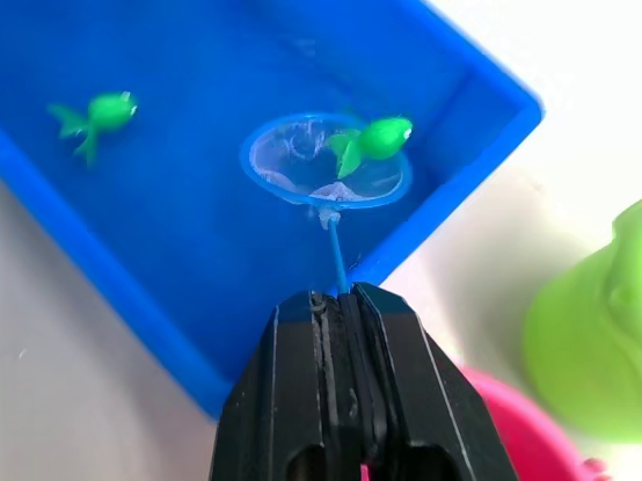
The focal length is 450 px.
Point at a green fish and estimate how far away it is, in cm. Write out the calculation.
Pixel: (380, 140)
Edges: (337, 156), (411, 130)
Size in the image = √((411 − 337)² + (156 − 130)²) = 78 px
Real size ≈ 3.4 cm
Distance from the camera = focal length × real size / size in the image = 450 × 3.4 / 78 = 19.6 cm
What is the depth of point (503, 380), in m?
0.213
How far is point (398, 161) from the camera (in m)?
0.200
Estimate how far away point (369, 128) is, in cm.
19.4
